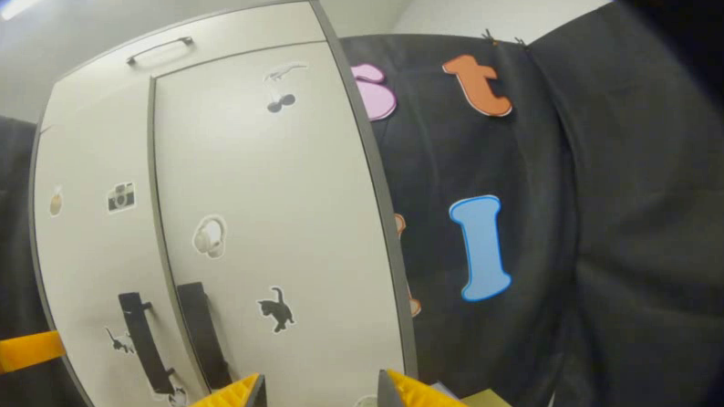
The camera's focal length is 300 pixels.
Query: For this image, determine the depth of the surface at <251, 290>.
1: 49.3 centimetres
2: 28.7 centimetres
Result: 2
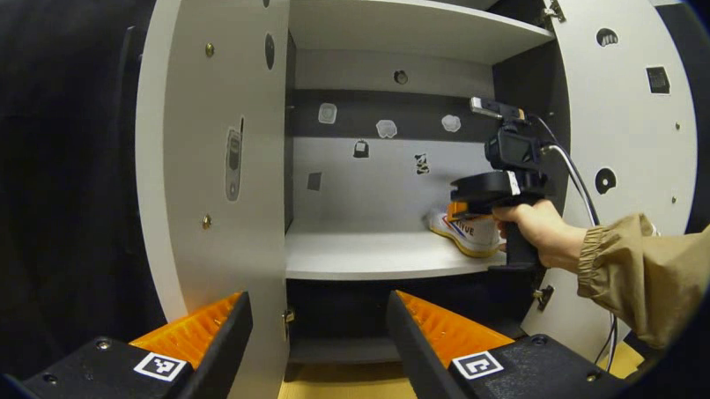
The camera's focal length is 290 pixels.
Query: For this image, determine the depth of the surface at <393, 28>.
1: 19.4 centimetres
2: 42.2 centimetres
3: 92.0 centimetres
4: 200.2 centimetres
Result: 2
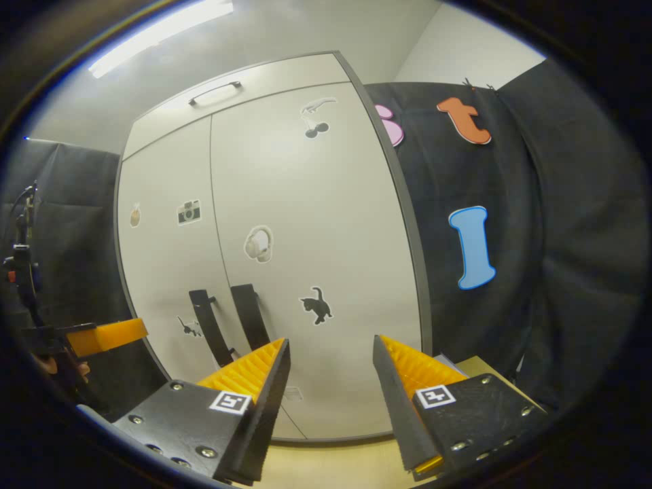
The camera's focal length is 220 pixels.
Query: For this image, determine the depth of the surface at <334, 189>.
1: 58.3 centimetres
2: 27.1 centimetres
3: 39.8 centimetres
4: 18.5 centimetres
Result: 2
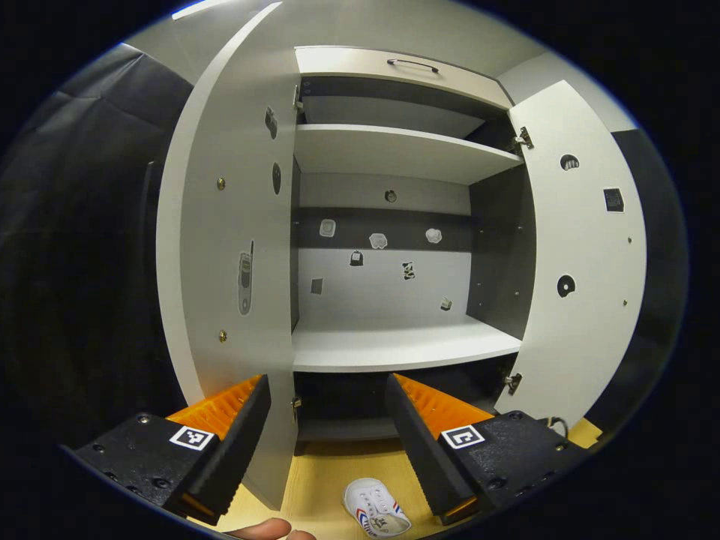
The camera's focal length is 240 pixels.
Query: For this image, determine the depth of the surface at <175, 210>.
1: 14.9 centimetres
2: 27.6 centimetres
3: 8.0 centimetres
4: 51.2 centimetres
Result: 3
